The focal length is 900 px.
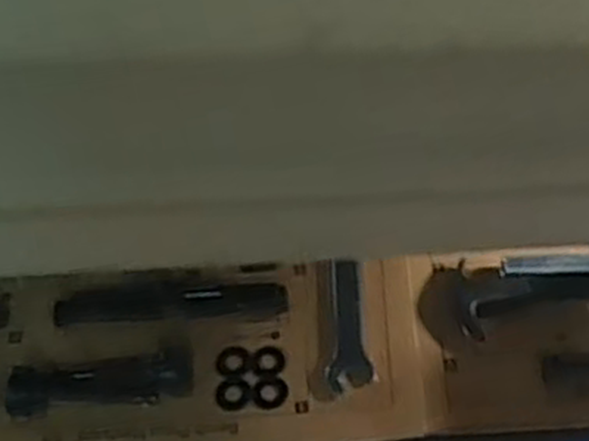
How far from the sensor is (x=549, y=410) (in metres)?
0.507

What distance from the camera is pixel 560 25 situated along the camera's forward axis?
0.502ft

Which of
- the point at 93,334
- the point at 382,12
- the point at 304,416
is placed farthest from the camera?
the point at 93,334

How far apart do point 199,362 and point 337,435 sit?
9.7 centimetres

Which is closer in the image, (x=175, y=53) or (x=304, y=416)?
(x=175, y=53)

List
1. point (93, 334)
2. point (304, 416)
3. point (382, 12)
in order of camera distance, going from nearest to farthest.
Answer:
point (382, 12)
point (304, 416)
point (93, 334)

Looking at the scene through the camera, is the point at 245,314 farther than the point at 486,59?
Yes

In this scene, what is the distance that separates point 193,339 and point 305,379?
2.95 inches

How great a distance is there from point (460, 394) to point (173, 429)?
166 millimetres

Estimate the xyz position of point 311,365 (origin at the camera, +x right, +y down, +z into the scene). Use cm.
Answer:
(1.0, 8.5, 53.4)

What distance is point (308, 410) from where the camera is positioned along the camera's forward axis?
20.33 inches

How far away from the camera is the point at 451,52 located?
0.155 metres

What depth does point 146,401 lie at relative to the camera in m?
0.531

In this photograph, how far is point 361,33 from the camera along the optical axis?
15.4 centimetres

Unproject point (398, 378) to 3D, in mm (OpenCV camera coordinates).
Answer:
(60, 92, 520)

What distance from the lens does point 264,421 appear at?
0.517 m

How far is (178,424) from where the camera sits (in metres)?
0.522

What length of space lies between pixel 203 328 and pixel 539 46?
427mm

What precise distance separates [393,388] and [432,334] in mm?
43

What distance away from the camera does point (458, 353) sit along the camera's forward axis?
53.1 cm

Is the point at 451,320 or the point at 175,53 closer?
the point at 175,53

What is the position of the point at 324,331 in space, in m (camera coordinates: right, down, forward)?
(0.018, 0.067, 0.545)
